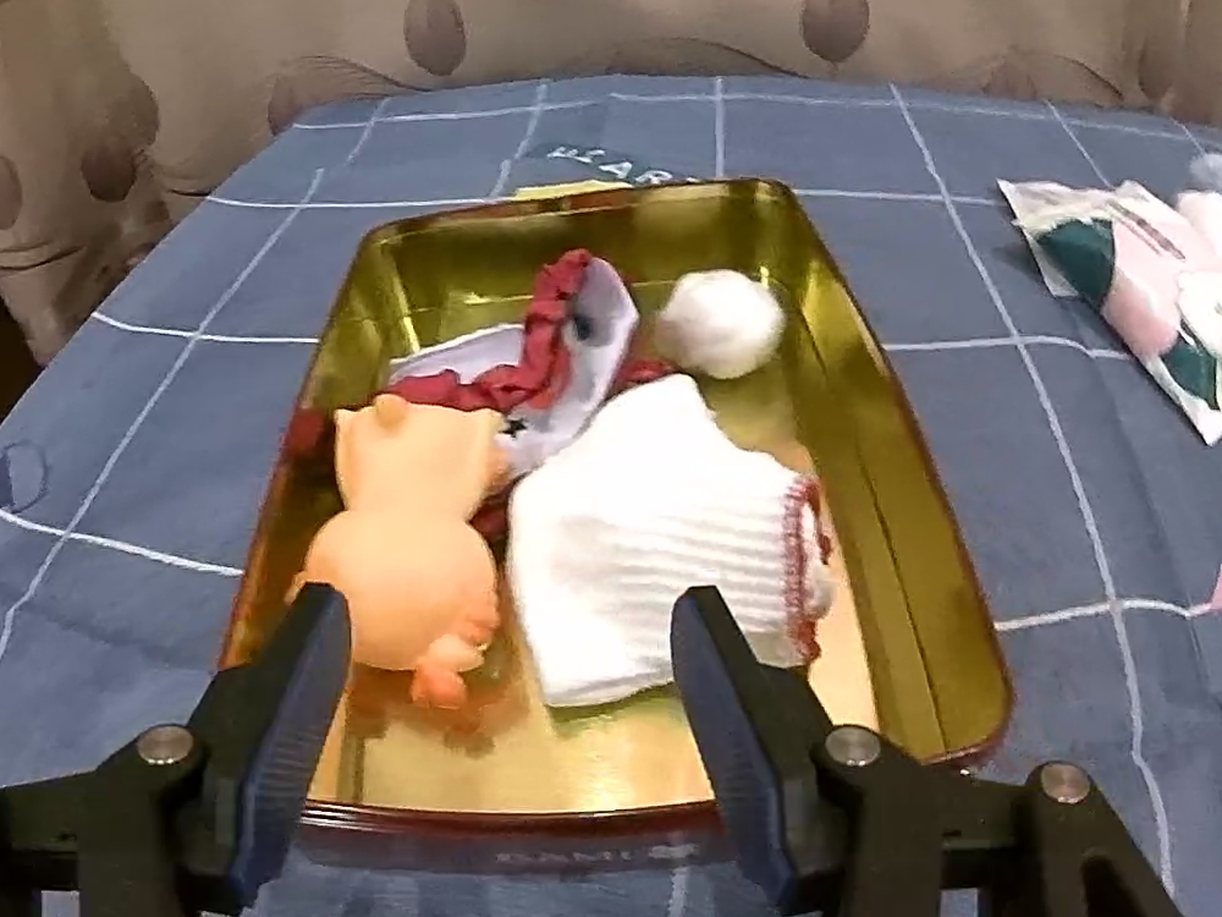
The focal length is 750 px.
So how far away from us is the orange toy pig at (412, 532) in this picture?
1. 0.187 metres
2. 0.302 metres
1.

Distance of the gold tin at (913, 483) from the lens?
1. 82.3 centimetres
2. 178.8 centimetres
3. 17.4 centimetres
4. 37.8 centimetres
3.

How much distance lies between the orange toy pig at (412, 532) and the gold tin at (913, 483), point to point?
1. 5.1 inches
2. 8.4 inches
1.

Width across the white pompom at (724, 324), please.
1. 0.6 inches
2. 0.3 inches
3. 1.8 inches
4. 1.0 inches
3.

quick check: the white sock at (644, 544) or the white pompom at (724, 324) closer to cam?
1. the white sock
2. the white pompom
1.

